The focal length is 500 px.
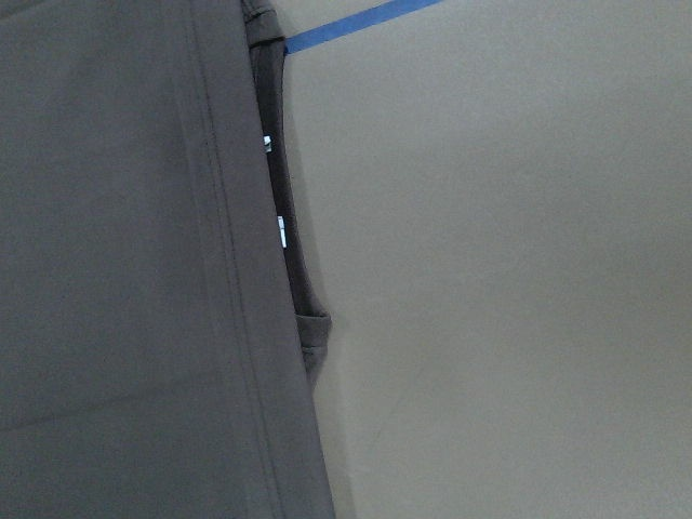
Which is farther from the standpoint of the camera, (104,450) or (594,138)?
(104,450)

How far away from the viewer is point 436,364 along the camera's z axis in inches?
11.11

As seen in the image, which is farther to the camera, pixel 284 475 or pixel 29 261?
pixel 29 261

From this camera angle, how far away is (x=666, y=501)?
25.6 cm

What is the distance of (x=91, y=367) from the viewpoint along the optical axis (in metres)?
0.327

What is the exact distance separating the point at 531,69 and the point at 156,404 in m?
0.298

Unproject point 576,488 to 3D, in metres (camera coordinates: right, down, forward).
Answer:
(0.122, 0.123, 0.266)

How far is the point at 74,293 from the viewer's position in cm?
33.0

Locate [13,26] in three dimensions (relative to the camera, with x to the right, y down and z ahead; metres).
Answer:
(-0.230, -0.160, 0.342)

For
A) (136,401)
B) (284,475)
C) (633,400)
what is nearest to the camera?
(633,400)

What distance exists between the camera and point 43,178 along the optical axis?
0.336 meters

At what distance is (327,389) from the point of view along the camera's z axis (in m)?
0.295

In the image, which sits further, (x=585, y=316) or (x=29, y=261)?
(x=29, y=261)

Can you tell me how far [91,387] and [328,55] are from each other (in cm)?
25.9

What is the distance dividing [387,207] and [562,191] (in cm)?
9.4

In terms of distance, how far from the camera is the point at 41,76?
337 millimetres

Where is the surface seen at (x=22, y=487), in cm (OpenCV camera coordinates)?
(-22.2, 15.7, 34.0)

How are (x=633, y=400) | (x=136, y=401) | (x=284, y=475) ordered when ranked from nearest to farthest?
1. (x=633, y=400)
2. (x=284, y=475)
3. (x=136, y=401)

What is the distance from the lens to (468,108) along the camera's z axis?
27.7 centimetres

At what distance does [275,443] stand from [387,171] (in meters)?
0.173

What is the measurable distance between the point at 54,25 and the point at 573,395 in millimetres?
398

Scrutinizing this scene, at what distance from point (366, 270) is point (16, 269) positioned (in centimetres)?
24.2

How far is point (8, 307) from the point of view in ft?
1.121
